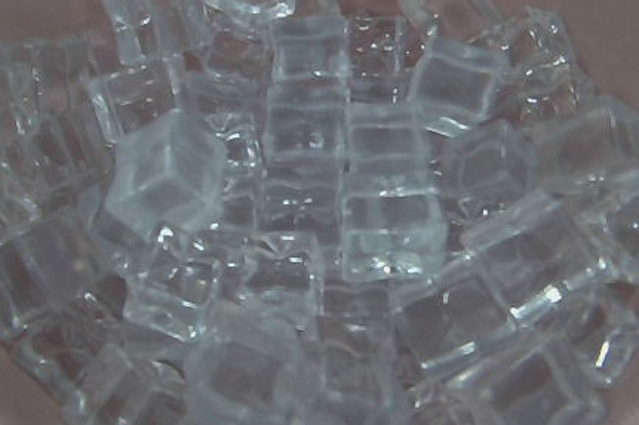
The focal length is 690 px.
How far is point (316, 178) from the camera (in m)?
0.184
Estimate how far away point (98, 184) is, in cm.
18.4
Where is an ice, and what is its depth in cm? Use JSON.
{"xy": [169, 162], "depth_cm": 16.4}
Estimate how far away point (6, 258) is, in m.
0.157
